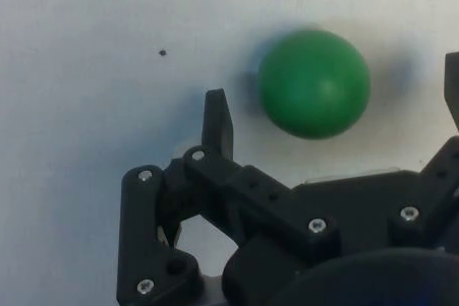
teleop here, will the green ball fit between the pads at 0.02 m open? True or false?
False.
